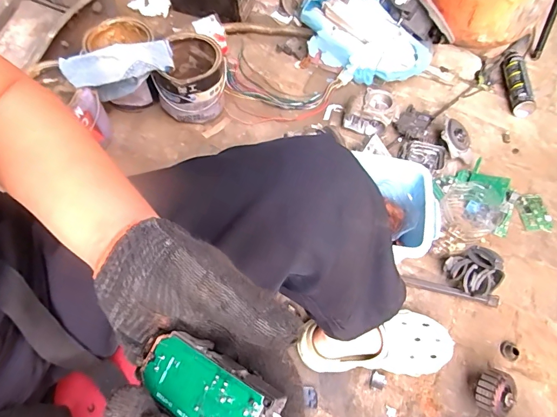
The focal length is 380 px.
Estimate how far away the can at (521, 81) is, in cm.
101.1
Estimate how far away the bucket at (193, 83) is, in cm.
92.1
